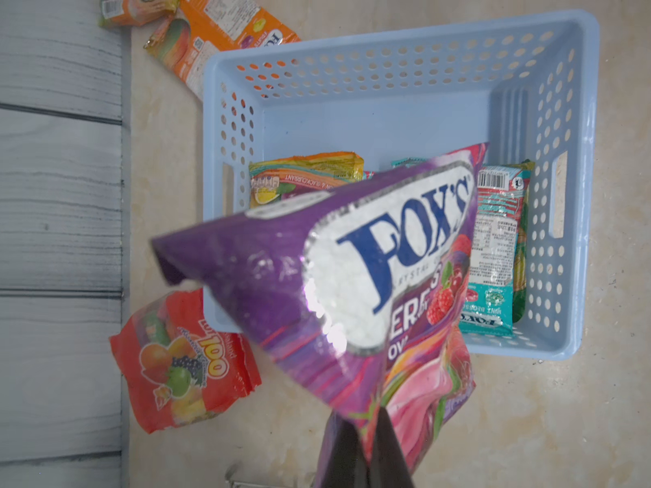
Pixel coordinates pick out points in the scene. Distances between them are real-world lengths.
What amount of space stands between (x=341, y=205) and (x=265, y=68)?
0.873 feet

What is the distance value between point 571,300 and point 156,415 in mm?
446

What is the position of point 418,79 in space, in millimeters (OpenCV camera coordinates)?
(97, -157, 278)

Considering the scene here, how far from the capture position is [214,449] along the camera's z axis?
37.7 cm

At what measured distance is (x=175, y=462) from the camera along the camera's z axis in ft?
1.292

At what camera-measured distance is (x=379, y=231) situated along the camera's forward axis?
6.7cm

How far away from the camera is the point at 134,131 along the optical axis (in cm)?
41.3

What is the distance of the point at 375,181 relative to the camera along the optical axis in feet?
0.248

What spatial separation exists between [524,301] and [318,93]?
0.298 meters

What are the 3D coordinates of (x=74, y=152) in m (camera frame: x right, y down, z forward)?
(-0.305, -0.104, 0.382)

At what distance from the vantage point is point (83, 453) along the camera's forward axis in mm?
393

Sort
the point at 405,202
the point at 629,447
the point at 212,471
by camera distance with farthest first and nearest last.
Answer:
the point at 212,471 > the point at 629,447 > the point at 405,202

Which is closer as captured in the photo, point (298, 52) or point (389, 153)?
point (298, 52)

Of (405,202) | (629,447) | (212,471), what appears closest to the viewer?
(405,202)

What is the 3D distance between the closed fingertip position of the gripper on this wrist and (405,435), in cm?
2.0

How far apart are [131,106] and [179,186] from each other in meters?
0.126

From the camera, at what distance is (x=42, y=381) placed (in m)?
0.357

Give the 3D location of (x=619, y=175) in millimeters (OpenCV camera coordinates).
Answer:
(294, -65, 243)

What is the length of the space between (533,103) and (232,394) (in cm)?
43.2

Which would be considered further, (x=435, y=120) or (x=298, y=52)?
(x=435, y=120)

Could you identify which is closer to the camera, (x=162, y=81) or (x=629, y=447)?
(x=629, y=447)

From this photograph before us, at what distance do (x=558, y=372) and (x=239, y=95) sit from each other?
0.436m

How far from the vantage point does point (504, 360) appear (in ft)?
0.891

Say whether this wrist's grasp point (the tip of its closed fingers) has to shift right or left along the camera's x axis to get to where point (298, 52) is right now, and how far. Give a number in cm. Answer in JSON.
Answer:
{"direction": "left", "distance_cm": 3.4}

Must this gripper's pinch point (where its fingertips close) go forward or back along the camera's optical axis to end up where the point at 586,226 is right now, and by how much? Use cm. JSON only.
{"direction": "forward", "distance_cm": 9.3}

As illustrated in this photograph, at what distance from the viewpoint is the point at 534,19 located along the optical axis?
200mm

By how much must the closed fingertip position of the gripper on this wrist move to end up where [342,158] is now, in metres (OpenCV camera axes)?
(0.008, -0.135, 0.188)
